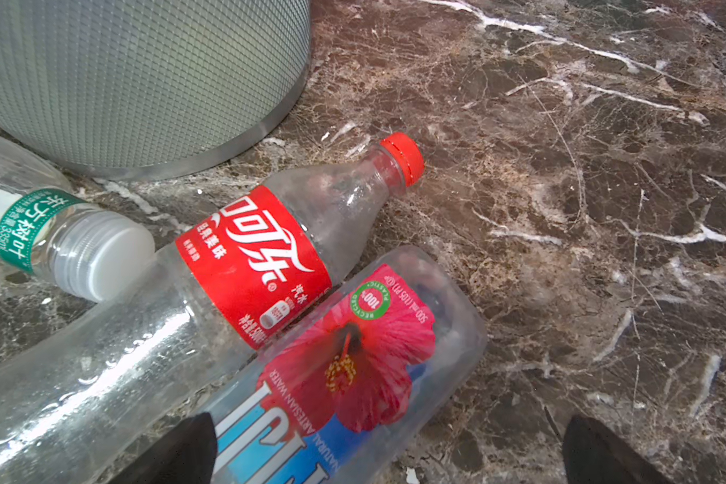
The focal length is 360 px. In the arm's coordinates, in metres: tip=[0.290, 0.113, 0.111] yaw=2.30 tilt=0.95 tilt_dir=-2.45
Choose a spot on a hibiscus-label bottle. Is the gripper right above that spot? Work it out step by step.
Hibiscus-label bottle: pixel (328, 404)
Where the gripper would land: (376, 436)
Gap right in the image ≈ -0.017 m
Gap up in the image ≈ 0.010 m
Image right, in the arm's axes = (cos(yaw), sin(yaw)) = (cos(2.30), sin(2.30)) = (-0.666, 0.746)
Image up, in the arm's axes = (-sin(yaw), cos(yaw)) = (-0.746, -0.666)
Move = gap right × image right + gap up × image up = -0.017 × (-0.666, 0.746) + 0.010 × (-0.746, -0.666) = (0.004, -0.019) m
Target = tip + move = (0.290, 0.113) + (0.004, -0.019) = (0.294, 0.094) m
Length of the move = √(0.004² + (-0.019)²) = 0.019 m
Lined up (within 0.02 m)? 0.019 < 0.02, so yes
